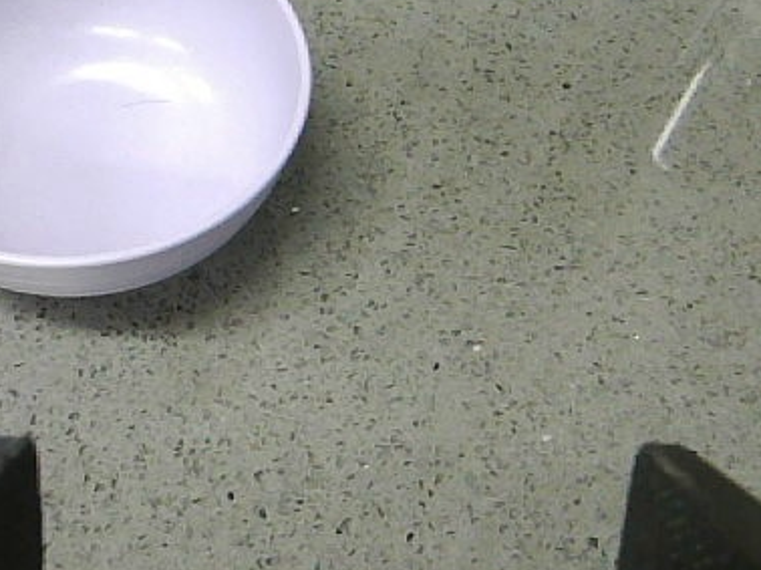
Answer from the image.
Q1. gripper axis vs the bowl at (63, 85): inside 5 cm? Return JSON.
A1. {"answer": false}

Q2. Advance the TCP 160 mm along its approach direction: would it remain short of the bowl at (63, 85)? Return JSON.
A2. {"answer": true}

